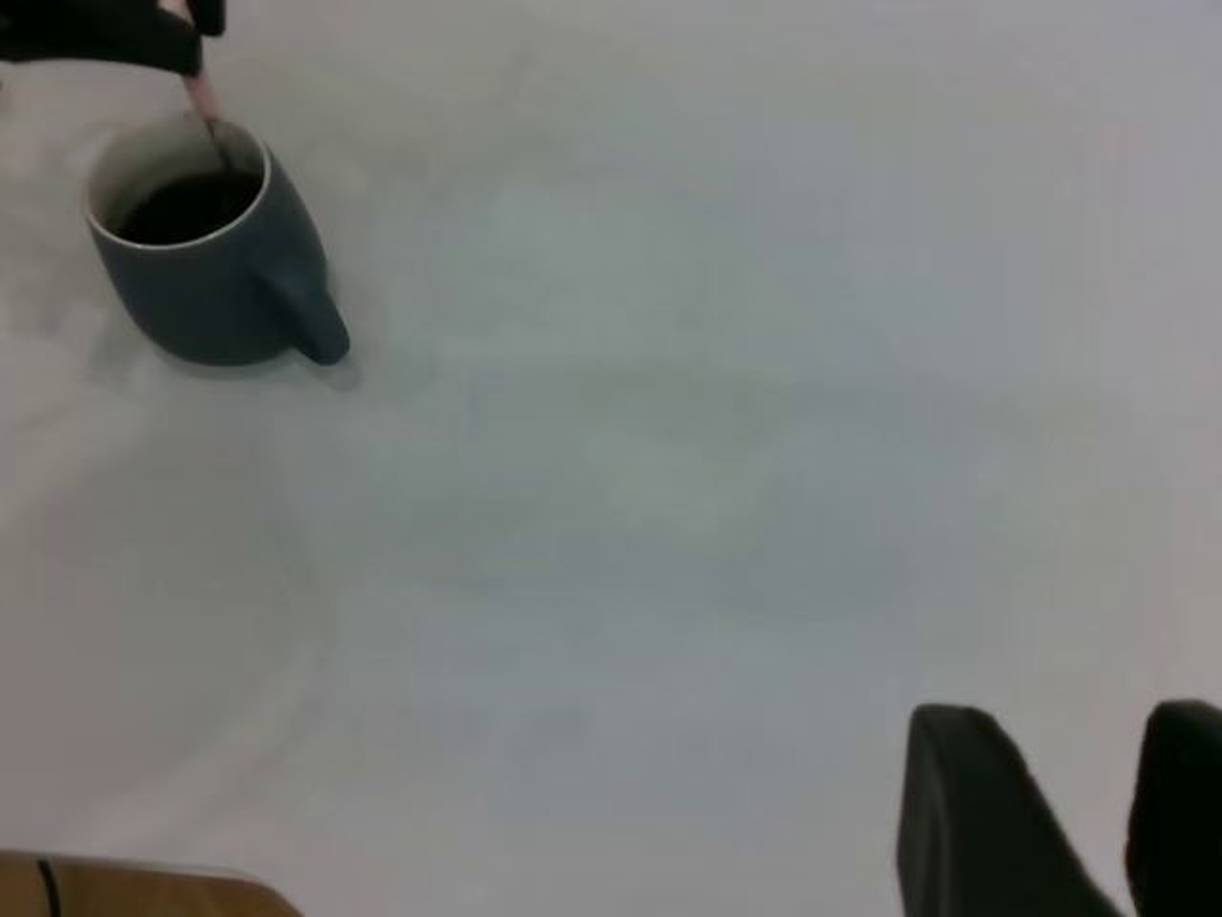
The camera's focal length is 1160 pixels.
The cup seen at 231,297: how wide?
0.094m.
